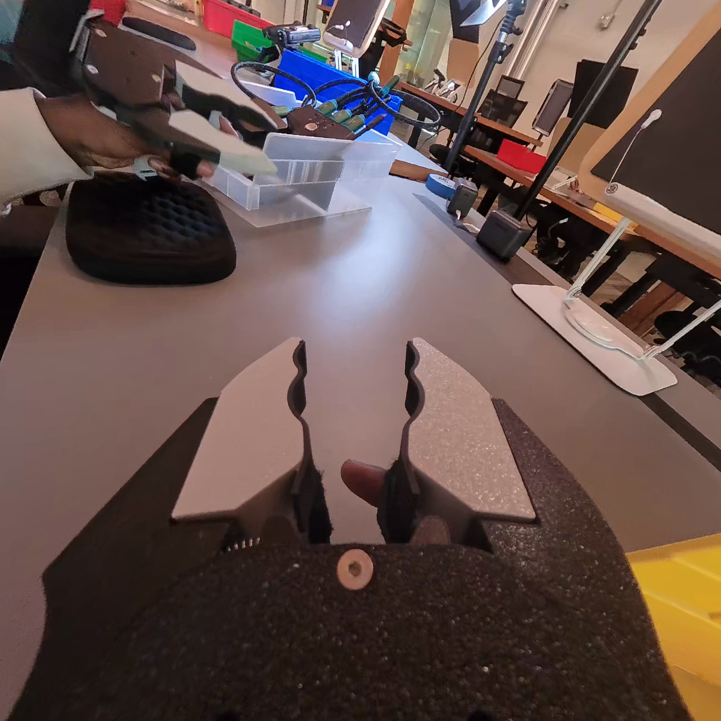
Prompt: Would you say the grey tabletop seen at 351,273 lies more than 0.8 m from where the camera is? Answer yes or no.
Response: no

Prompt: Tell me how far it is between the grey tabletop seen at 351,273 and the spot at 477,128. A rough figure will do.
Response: 2.57 m

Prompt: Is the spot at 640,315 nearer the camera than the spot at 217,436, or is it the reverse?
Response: the spot at 217,436

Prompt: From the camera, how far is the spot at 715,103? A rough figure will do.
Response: 0.33 m

